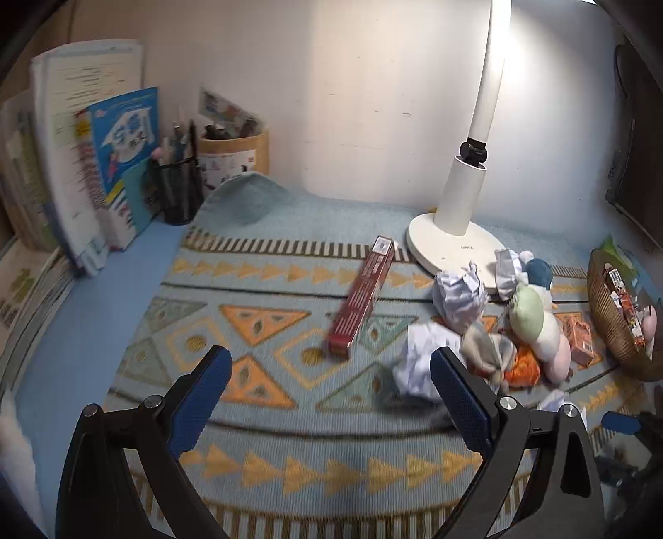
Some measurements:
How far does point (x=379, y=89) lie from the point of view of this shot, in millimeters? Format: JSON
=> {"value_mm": 266}
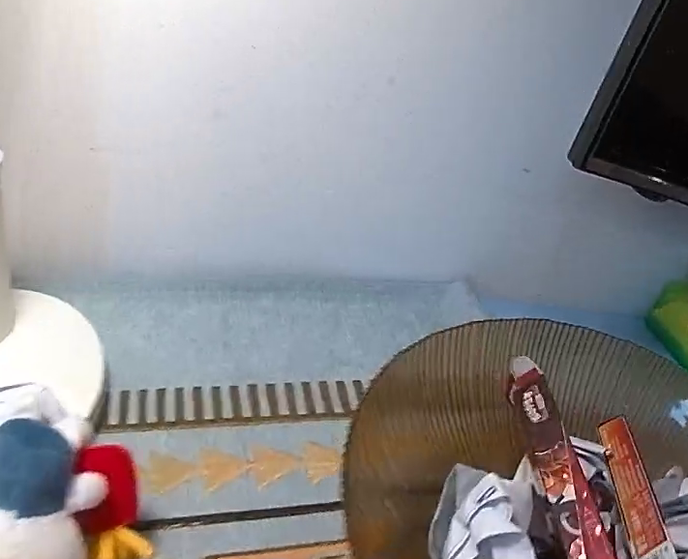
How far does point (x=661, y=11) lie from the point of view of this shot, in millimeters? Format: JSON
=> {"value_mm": 252}
